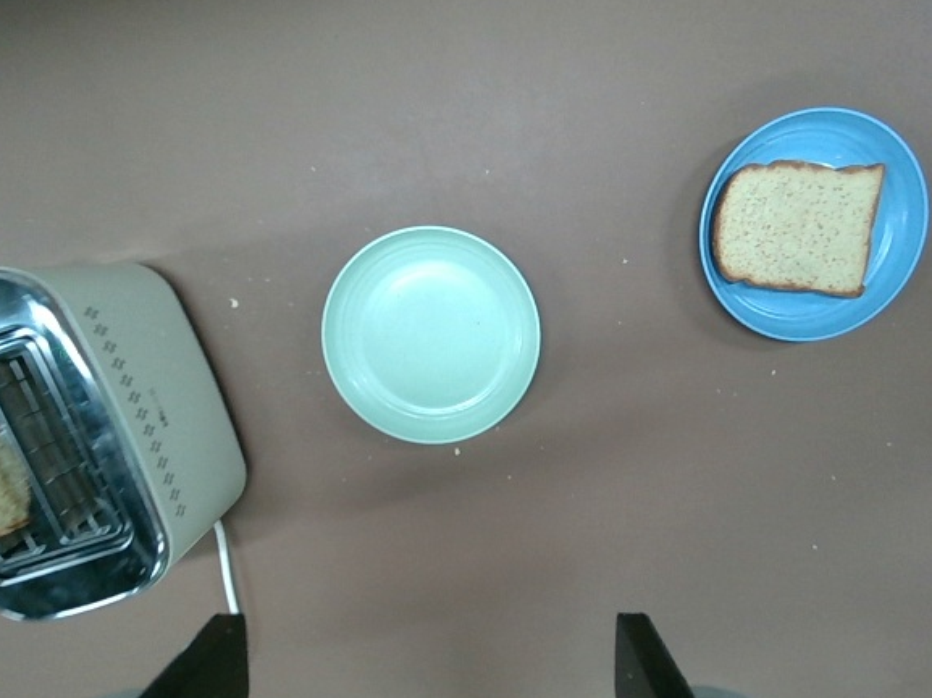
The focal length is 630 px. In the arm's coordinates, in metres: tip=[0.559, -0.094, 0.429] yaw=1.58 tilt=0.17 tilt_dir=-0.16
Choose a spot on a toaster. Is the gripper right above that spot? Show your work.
Toaster: pixel (163, 416)
Where the gripper would land: (475, 338)
Gap right in the picture: about -0.241 m
Gap up in the picture: about -0.037 m
Picture right, in the arm's axes = (cos(yaw), sin(yaw)) = (cos(1.58), sin(1.58)) = (-0.009, 1.000)
Picture up, in the arm's axes = (-sin(yaw), cos(yaw)) = (-1.000, -0.009)
Move = gap right * picture right + gap up * picture up = -0.241 * (-0.009, 1.000) + (-0.037) * (-1.000, -0.009) = (0.039, -0.241) m
Goal = tip + move = (0.559, -0.094) + (0.039, -0.241) = (0.598, -0.335) m
Distance to move = sqrt(0.039^2 + (-0.241)^2) = 0.244 m
Lined up (within 0.02 m)? 0.244 >= 0.02, so no
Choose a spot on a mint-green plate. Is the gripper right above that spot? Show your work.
Mint-green plate: pixel (432, 333)
Where the gripper would land: (475, 338)
Gap right in the picture: about -0.040 m
Gap up in the picture: about 0.005 m
Picture right, in the arm's axes = (cos(yaw), sin(yaw)) = (cos(1.58), sin(1.58)) = (-0.009, 1.000)
Picture up, in the arm's axes = (-sin(yaw), cos(yaw)) = (-1.000, -0.009)
Move = gap right * picture right + gap up * picture up = -0.040 * (-0.009, 1.000) + 0.005 * (-1.000, -0.009) = (-0.005, -0.040) m
Goal = tip + move = (0.559, -0.094) + (-0.005, -0.040) = (0.554, -0.134) m
Distance to move = sqrt((-0.005)^2 + (-0.040)^2) = 0.040 m
Lined up (within 0.02 m)? 0.040 >= 0.02, so no
